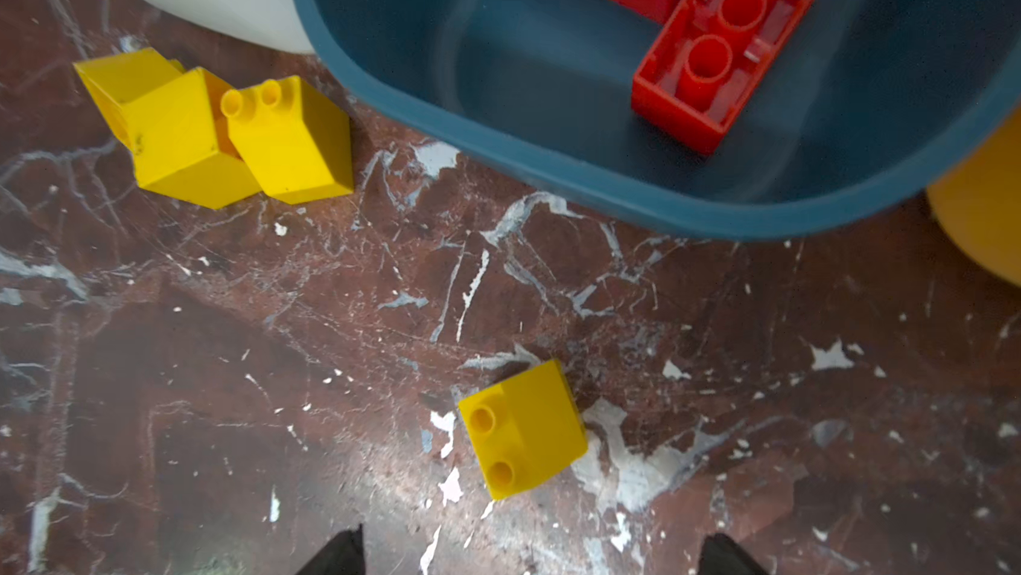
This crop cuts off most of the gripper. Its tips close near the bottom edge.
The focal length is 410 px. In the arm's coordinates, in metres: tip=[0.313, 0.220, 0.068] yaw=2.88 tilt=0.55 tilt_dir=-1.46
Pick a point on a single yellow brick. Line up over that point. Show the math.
Single yellow brick: at (524, 431)
Spot straight below the gripper: (562, 470)
Gap right in the picture: about -0.008 m
Gap up in the picture: about 0.019 m
Picture right, in the arm's axes = (cos(yaw), sin(yaw)) = (cos(2.88), sin(2.88)) = (-0.966, 0.259)
Picture up, in the arm's axes = (-sin(yaw), cos(yaw)) = (-0.259, -0.966)
Move = gap right * picture right + gap up * picture up = -0.008 * (-0.966, 0.259) + 0.019 * (-0.259, -0.966) = (0.003, -0.020) m
Goal = tip + move = (0.313, 0.220) + (0.003, -0.020) = (0.316, 0.200) m
Length of the move = sqrt(0.003^2 + (-0.020)^2) = 0.02022 m
Lined up before the move (within 0.02 m)? 0.02022 >= 0.02, so no
